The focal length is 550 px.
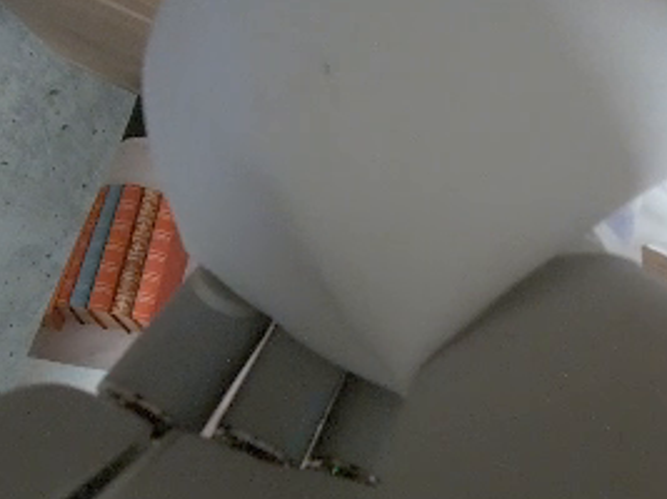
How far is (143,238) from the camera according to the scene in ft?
1.58

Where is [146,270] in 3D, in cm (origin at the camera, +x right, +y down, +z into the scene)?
(-14.1, 1.9, 47.2)

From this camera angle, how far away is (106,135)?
2.389 ft

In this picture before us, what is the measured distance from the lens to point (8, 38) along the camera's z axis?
567mm

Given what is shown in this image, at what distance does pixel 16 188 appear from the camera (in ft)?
2.06

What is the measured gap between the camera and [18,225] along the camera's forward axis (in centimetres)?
64.6

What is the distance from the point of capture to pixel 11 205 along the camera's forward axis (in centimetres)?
62.9

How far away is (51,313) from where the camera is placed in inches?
19.09

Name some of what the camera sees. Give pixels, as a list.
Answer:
- napkin (475, 76)

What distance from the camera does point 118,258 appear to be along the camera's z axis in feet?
1.57
